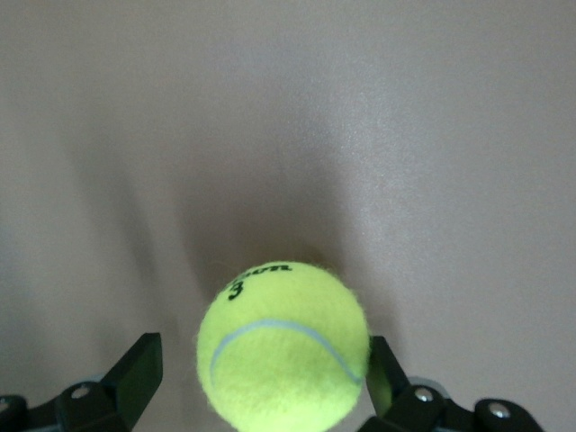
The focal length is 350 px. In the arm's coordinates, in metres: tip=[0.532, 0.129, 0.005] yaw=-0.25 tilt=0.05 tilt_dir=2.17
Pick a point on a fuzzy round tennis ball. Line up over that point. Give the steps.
Fuzzy round tennis ball: pixel (283, 345)
Spot straight below the gripper: (267, 344)
Offset right in the picture ≈ 0.010 m
Offset up in the picture ≈ 0.020 m
Picture right, in the arm's axes = (cos(yaw), sin(yaw)) = (cos(-0.25), sin(-0.25)) = (0.969, -0.247)
Picture up, in the arm's axes = (-sin(yaw), cos(yaw)) = (0.247, 0.969)
Move = offset right × picture right + offset up × picture up = 0.010 × (0.969, -0.247) + 0.020 × (0.247, 0.969) = (0.015, 0.017) m
Goal = tip + move = (0.532, 0.129) + (0.015, 0.017) = (0.547, 0.146) m
Distance to move = √(0.015² + 0.017²) = 0.023 m
Lined up before the move (within 0.02 m)? 0.023 ≥ 0.02, so no
